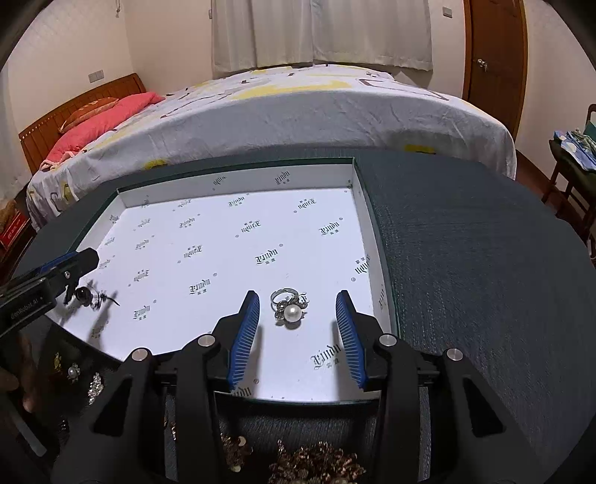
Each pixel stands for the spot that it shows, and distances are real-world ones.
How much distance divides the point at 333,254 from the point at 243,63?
1833 millimetres

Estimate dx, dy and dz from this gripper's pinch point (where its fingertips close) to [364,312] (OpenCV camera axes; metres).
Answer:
(0.042, 0.011, 0.012)

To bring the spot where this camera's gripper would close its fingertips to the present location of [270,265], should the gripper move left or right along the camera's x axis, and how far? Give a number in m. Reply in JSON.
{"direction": "left", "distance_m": 0.023}

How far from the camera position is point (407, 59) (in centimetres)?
114.5

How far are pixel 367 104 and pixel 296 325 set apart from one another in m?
0.378

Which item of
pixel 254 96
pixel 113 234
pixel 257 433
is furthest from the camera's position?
pixel 254 96

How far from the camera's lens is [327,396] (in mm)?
106

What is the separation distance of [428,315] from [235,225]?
0.600 feet

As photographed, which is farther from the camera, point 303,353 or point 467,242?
point 467,242

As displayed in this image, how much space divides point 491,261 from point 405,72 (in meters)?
1.813

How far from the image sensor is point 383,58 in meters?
1.168

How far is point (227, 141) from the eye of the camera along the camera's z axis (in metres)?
0.408

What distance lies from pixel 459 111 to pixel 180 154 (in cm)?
58.5

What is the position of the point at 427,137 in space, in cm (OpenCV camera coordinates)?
(24.4, -19.3, 35.2)

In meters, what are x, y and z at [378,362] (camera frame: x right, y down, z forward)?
(0.028, 0.043, 0.069)

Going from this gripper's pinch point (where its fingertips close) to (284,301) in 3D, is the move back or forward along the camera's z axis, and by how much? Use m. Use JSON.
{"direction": "forward", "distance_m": 0.021}

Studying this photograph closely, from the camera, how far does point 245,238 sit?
20.1cm

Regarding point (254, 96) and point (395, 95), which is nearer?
point (395, 95)

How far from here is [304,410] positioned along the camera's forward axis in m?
0.102

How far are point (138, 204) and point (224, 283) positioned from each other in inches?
8.59

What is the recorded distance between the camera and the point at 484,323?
12.0cm

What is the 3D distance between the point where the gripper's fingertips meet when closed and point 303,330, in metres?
0.022

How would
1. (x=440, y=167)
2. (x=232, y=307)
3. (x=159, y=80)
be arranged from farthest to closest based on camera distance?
1. (x=159, y=80)
2. (x=440, y=167)
3. (x=232, y=307)

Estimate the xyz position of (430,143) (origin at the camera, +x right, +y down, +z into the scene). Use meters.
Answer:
(0.251, -0.185, 0.357)

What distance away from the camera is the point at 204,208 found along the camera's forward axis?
241 mm

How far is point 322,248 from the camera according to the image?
0.184m

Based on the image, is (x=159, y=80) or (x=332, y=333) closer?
(x=332, y=333)
